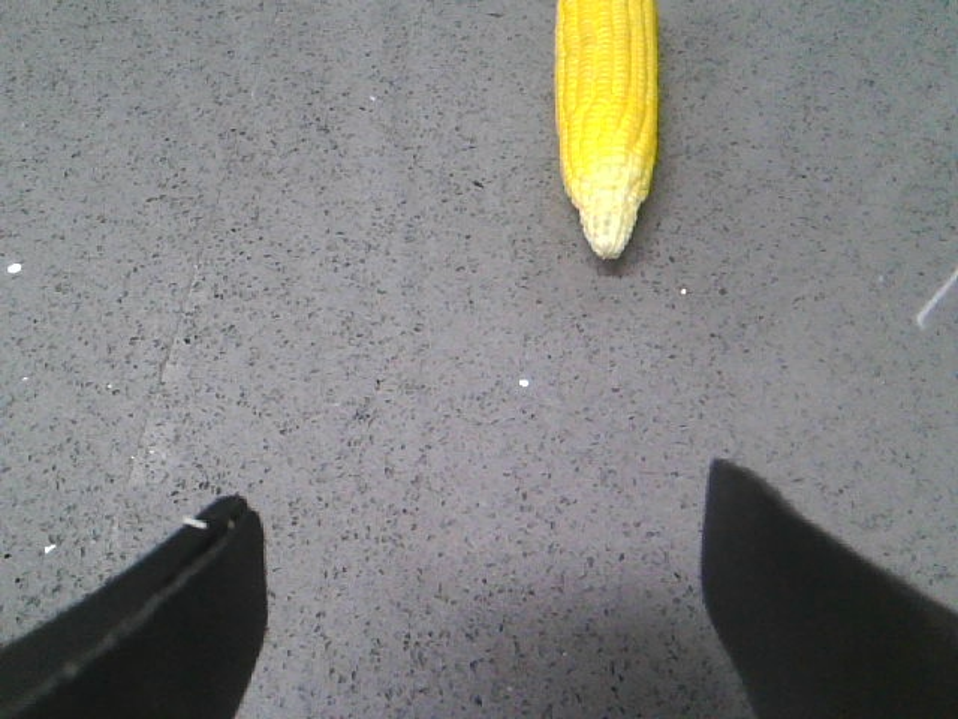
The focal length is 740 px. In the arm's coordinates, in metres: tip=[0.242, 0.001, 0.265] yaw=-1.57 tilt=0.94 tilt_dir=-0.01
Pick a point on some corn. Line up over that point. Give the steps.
Corn: pixel (606, 45)
Where the gripper would land: (491, 694)
Gap right in the picture ≈ 0.061 m
Gap up in the picture ≈ 0.267 m
Picture right, in the arm's axes = (cos(yaw), sin(yaw)) = (cos(-1.57), sin(-1.57)) = (0.001, -1.000)
Picture up, in the arm's axes = (-sin(yaw), cos(yaw)) = (1.000, 0.001)
Move = gap right * picture right + gap up * picture up = 0.061 * (0.001, -1.000) + 0.267 * (1.000, 0.001) = (0.267, -0.061) m
Goal = tip + move = (0.242, 0.001) + (0.267, -0.061) = (0.509, -0.060) m
Length of the move = sqrt(0.267^2 + (-0.061)^2) = 0.274 m
Lined up already (within 0.02 m)? 0.274 >= 0.02, so no
